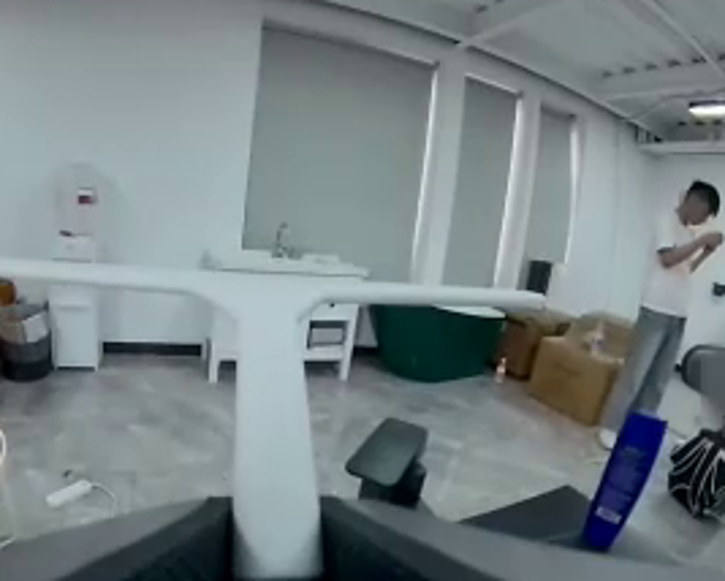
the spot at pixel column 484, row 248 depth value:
3.79 m
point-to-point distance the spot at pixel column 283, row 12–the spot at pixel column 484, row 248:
2.56 m
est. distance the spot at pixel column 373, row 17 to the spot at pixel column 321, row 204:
1.50 m
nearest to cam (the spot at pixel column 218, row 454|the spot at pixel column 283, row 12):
the spot at pixel column 218, row 454
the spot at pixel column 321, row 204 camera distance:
3.00 m
